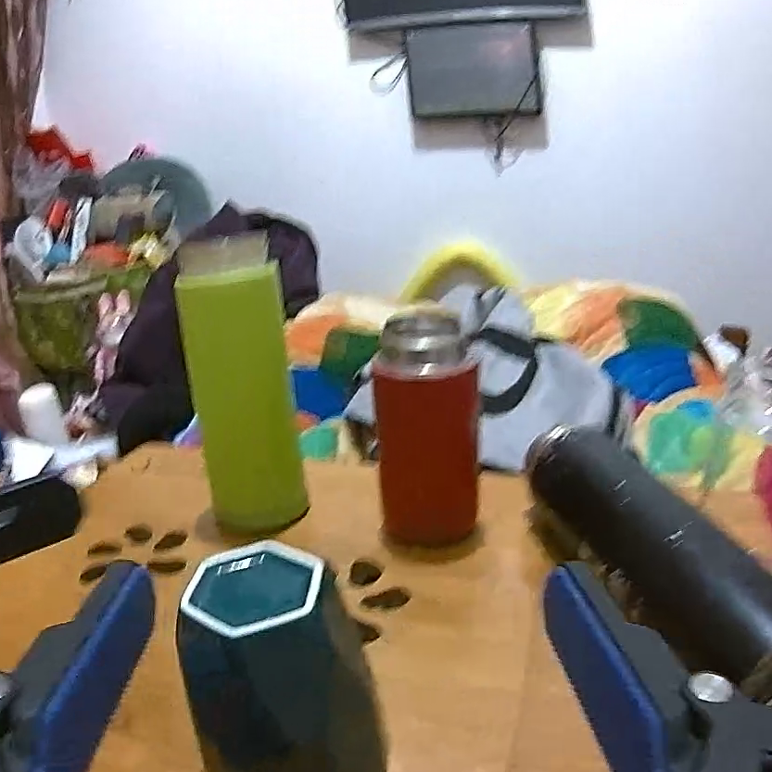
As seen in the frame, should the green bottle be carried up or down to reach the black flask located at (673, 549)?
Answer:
down
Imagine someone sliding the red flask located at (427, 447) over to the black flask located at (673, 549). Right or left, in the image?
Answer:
right
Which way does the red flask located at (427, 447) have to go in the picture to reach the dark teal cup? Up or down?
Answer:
down
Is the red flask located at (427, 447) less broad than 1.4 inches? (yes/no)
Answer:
no
